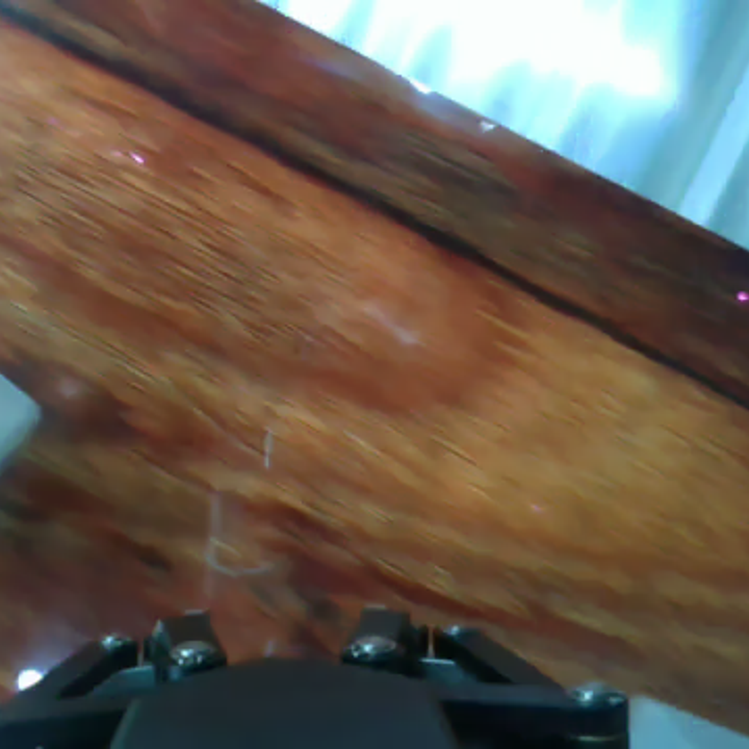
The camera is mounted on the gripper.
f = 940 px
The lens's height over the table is 45.0 centimetres.
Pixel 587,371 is 0.0 centimetres above the table.
